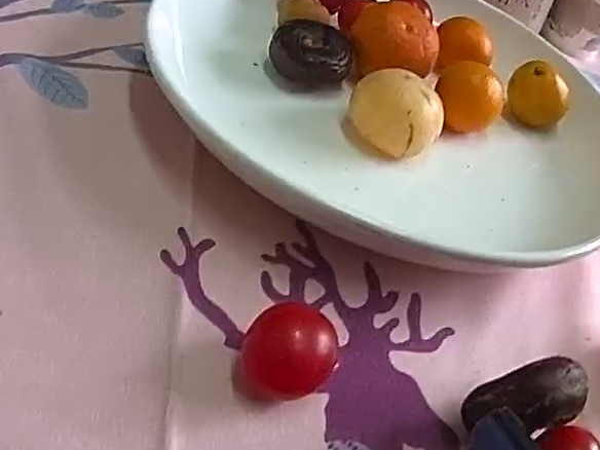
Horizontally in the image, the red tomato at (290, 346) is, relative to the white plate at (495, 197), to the left.
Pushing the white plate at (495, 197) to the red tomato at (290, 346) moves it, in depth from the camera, closer
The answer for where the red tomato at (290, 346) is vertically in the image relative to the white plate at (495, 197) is down.
